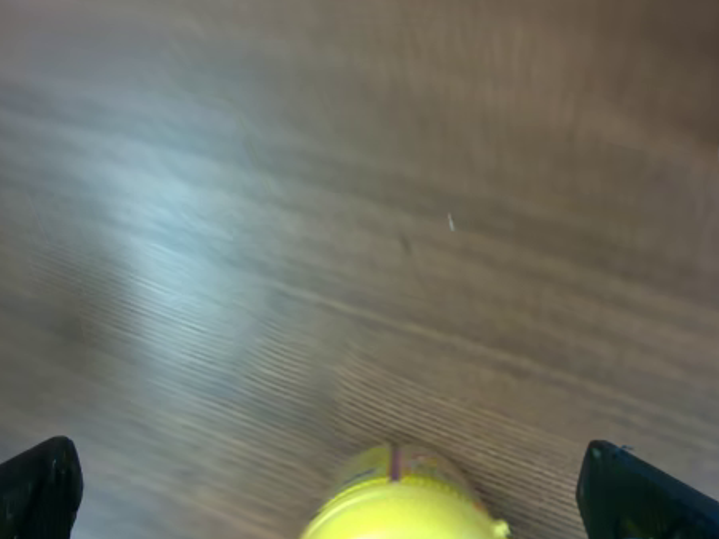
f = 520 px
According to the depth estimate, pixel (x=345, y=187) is 22 centimetres from the camera.
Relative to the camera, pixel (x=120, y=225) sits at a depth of 22 centimetres.
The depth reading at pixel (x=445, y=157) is 22 centimetres.
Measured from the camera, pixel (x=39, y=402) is 21 centimetres away.
